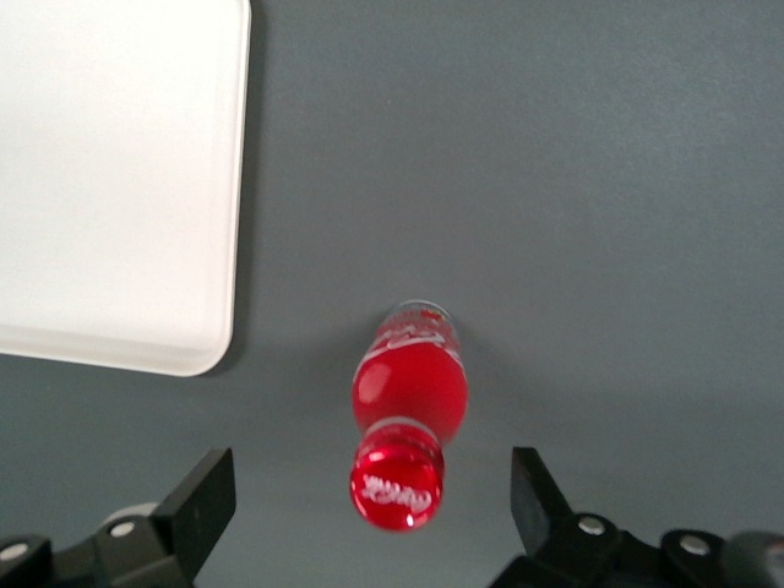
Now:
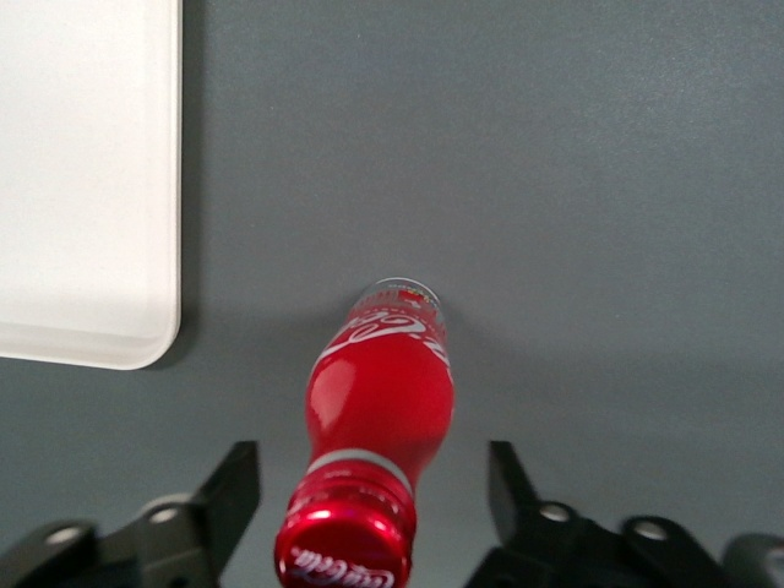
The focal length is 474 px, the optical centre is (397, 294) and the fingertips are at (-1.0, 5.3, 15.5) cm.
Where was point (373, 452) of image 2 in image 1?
[414, 420]
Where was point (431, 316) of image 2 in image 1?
[448, 332]
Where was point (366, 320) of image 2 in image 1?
[398, 332]
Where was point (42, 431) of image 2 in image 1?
[106, 430]
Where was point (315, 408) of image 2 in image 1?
[361, 397]
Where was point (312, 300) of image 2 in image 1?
[345, 319]
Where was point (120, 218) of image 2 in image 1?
[185, 247]
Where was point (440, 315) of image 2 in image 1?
[454, 332]
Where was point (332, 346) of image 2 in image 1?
[372, 351]
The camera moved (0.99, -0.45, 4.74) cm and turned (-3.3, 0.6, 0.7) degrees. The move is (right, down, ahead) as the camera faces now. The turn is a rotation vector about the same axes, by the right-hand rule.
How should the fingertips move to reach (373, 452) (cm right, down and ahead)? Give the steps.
In image 1: (414, 420)
Lens distortion: small
Without the rotation = (414, 420) rotated by (3.3, -0.6, -0.7) degrees = (410, 391)
Shift in y = 391 - 452 = -61 px
Pixels from centre = 391 - 294 = 97 px
Depth = (focal length * move down - pixels from centre * move ahead) / shift = (474 * (-0.45) - 97 * 4.74) / (-61) = (-213.3 - 459.78) / (-61) = -673.08 / (-61) = 11.0 cm
Right of the camera = (x - centre x) * depth / focal length = (373 - 397) * 11.0 / 474 = -0.6 cm
Down from the camera = (y - centre y) * depth / focal length = (452 - 294) * 11.0 / 474 = 3.7 cm
From the fingertips = (right, down, depth) - fingertips = (-0.6, 3.7, 11.0) - (-1.0, 5.3, 15.5) = (0.4, -1.6, -4.5) cm
Is that point where the fingertips would close? no
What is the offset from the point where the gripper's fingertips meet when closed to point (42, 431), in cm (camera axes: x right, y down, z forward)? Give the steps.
In image 1: (106, 430)
Lens distortion: small
Without the rotation = (106, 430) rotated by (3.3, -0.6, -0.7) degrees = (105, 405)
Shift in x = 105 - 42 = 63 px
Pixels from centre = 105 - 397 = -292 px
Depth = (focal length * move right - pixels from centre * move ahead) / shift = (474 * 0.99 - (-292) * 4.74) / 63 = (469.26 - (-1384.08)) / 63 = 1853.34 / 63 = 29.4 cm
Right of the camera: about -22.4 cm
Down from the camera: about 8.6 cm
From the fingertips = (right, down, depth) - fingertips = (-22.4, 8.6, 29.4) - (-1.0, 5.3, 15.5) = (-21.4, 3.3, 13.9) cm
Is that point where the fingertips would close? no
